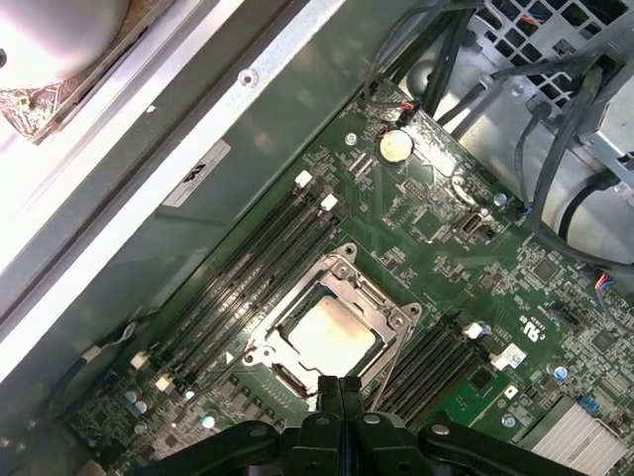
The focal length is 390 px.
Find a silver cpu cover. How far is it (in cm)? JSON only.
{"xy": [335, 324], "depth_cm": 24.0}
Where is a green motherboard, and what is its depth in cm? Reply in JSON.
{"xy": [441, 238], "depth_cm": 24.7}
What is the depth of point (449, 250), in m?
0.247
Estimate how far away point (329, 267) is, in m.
0.245
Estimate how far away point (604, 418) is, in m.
0.247
